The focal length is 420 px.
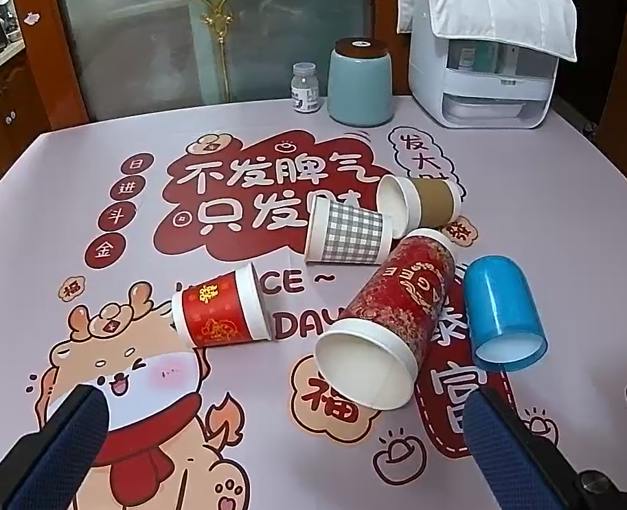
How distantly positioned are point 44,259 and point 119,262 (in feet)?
0.40

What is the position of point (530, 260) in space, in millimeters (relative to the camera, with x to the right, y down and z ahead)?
(269, 5, 474)

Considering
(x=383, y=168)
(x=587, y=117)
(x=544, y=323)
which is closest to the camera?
(x=544, y=323)

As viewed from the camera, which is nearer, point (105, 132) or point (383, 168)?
point (383, 168)

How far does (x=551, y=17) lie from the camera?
0.55 metres

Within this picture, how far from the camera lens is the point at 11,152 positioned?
5.179ft

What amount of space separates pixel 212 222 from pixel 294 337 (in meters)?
0.20

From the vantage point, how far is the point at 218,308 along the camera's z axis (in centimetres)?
35.1

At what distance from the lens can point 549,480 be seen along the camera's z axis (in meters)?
0.07

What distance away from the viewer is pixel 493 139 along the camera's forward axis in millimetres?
692

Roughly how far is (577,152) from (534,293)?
43.3cm

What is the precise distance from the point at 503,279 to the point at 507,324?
0.05 meters

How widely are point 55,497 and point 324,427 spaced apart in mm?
284

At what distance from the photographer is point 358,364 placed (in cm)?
35.4

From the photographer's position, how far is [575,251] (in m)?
0.49

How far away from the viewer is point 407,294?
33.5 cm

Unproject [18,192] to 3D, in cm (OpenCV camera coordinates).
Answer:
(-50.8, -11.5, 59.7)

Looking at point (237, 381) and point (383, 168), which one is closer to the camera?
point (237, 381)

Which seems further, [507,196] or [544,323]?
[507,196]

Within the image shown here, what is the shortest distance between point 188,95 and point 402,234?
58.3 cm

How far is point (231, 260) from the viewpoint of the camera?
0.47 metres

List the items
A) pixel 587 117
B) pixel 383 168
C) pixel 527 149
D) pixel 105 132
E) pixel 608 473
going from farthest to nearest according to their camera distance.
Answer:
pixel 587 117 > pixel 105 132 > pixel 527 149 > pixel 383 168 > pixel 608 473

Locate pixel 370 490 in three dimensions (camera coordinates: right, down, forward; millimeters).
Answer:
(48, 182, 291)
